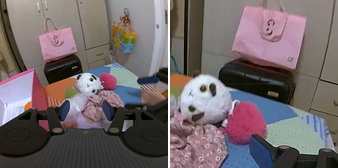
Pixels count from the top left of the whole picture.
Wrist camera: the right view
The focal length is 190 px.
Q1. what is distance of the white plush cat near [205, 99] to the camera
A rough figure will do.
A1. 25 cm.

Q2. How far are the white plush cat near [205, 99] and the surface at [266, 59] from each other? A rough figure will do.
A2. 66 cm.

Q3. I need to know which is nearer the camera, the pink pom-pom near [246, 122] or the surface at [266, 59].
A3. The pink pom-pom near [246, 122].

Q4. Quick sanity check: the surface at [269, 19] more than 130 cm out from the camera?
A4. No.

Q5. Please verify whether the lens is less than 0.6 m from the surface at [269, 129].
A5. Yes.

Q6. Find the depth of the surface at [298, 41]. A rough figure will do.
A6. 86 cm.

